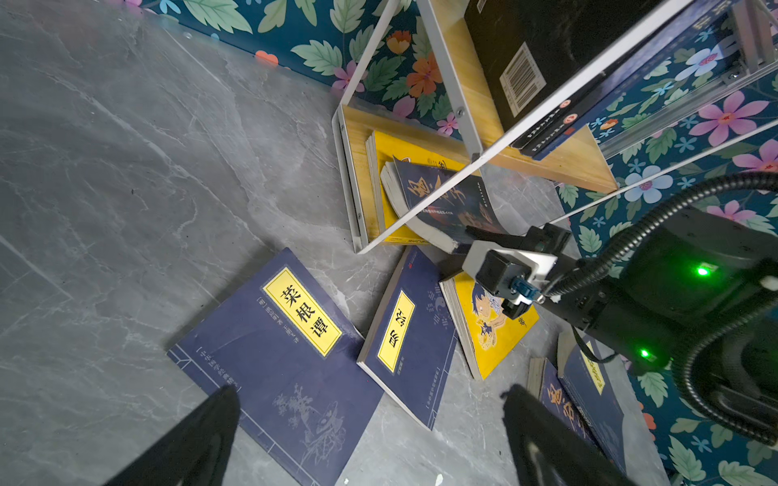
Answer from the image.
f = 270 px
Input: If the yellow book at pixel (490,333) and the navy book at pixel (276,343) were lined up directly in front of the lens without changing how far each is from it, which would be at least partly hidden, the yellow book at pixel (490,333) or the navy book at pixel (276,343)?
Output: the yellow book
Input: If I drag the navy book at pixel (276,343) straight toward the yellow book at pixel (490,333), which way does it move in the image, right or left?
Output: right
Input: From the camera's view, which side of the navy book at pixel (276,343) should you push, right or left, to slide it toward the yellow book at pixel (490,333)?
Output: left
